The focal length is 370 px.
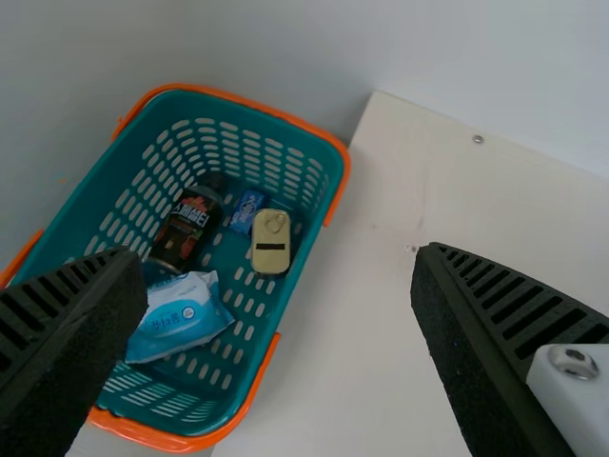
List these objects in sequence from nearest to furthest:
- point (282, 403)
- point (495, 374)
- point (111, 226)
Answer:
point (495, 374) → point (282, 403) → point (111, 226)

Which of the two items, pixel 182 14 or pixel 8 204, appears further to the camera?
pixel 182 14

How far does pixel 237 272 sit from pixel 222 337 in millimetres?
98

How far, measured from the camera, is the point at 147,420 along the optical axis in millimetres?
333

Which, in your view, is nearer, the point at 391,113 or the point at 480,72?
the point at 480,72

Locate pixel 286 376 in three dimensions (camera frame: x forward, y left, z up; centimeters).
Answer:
(39.6, 1.9, -16.5)

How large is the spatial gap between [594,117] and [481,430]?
0.537 m

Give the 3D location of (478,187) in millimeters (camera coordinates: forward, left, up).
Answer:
(508, -239, 49)

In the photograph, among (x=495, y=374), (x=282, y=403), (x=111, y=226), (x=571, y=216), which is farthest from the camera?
(x=571, y=216)

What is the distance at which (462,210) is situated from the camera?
1.611ft

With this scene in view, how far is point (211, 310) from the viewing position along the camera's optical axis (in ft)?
1.684

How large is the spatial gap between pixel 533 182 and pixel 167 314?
53.9 centimetres

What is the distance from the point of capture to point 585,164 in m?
0.525

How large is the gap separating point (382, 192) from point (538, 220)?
0.214m

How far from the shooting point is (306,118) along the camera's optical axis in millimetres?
680

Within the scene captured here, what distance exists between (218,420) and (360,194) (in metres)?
0.306

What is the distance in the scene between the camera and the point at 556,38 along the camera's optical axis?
1.324ft

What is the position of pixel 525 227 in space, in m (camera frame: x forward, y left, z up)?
(0.489, -0.293, -0.006)

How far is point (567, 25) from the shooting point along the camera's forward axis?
0.389 m

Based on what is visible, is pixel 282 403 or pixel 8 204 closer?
pixel 282 403

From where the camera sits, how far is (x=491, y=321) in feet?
0.264

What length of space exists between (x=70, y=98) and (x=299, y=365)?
494mm

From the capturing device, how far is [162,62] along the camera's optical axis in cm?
68.9
